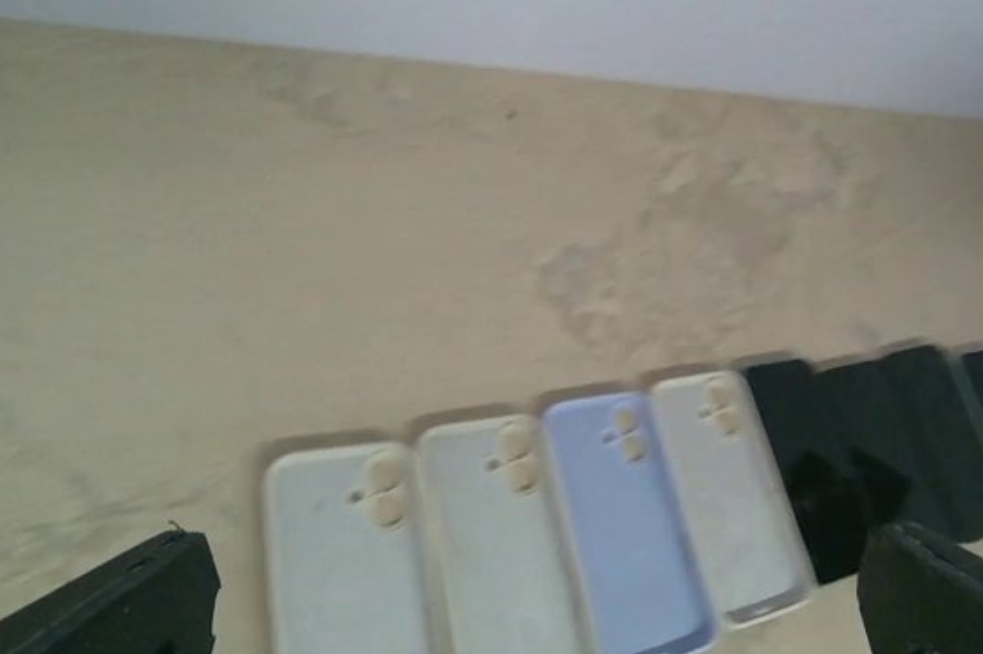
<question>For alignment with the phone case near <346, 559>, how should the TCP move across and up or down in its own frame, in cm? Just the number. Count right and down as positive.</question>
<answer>(-9.1, 18.4)</answer>
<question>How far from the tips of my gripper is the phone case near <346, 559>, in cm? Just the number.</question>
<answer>27.8</answer>
